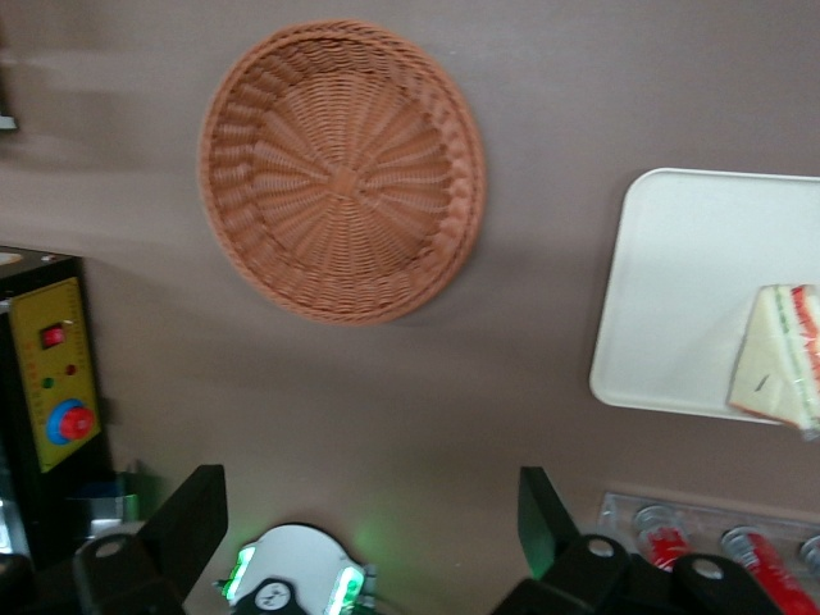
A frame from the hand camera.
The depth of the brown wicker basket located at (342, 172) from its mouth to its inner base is 4.6 cm.
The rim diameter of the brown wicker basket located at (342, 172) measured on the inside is 27.5 cm.
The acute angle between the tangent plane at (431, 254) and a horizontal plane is 49°.
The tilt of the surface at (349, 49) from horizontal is 63°.
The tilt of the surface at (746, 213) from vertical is 89°.
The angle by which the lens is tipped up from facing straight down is 21°.
